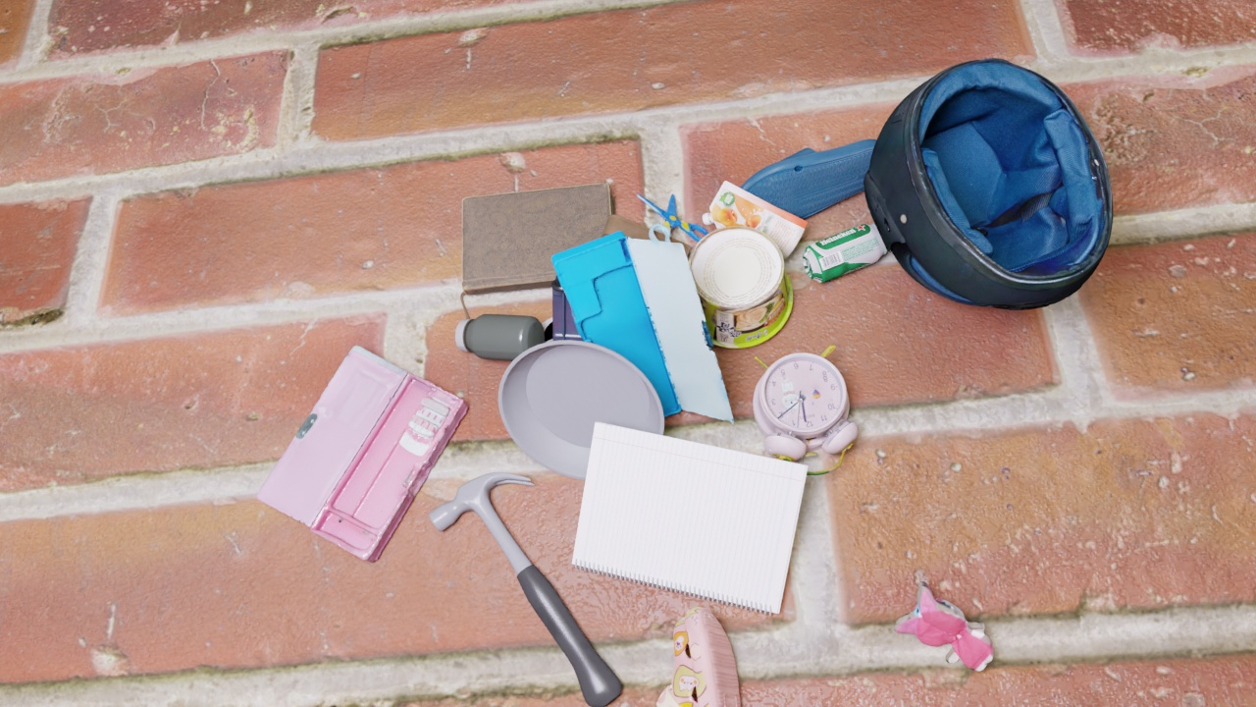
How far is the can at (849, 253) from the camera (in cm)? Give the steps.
Endpoints: (804, 267), (881, 238)
True span: about 10.7 cm
Apparent span = sqrt((881 - 804)^2 + (267 - 238)^2) = 82 px
Focal length: about 900 px
Depth = focal length * true span / apparent span = 900 * 10.7 / 82 = 117.4 cm
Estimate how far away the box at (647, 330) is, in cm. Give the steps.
Endpoints: (614, 231), (670, 415)
True span: about 22.6 cm
Apparent span = sqrt((670 - 614)^2 + (415 - 231)^2) = 192 px
Depth = focal length * true span / apparent span = 900 * 22.6 / 192 = 105.9 cm
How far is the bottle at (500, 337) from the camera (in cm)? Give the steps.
Endpoints: (455, 338), (546, 338)
True span: about 11.8 cm
Apparent span = 546 - 455 = 91 px
Depth = focal length * true span / apparent span = 900 * 11.8 / 91 = 116.7 cm
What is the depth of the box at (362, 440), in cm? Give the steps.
Endpoints: (413, 374), (316, 534)
True span: about 23.7 cm
Apparent span = sqrt((413 - 316)^2 + (534 - 374)^2) = 187 px
Depth = focal length * true span / apparent span = 900 * 23.7 / 187 = 114.1 cm
